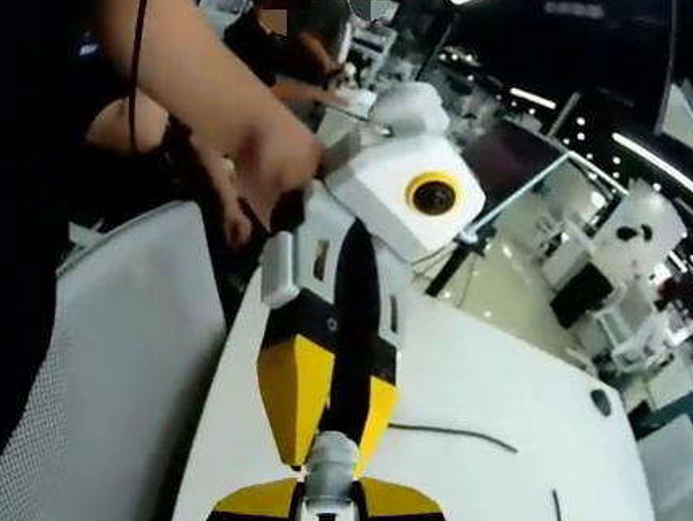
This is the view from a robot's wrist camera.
Query: the depth at pixel (463, 87)?
Result: It's roughly 480 cm from the lens.
Query: Give me the difference in range between pixel (481, 287) and pixel (539, 455), the first being farther.
Result: That's about 217 cm.
Query: How far away from the viewer does pixel (152, 271) sit?
Result: Close to 27 cm.
Query: how much further back is pixel (466, 104) compared to pixel (416, 229)
Result: Around 472 cm, I think.
Query: If I'm looking through this camera, how far away is pixel (571, 307)?
Result: Approximately 291 cm.
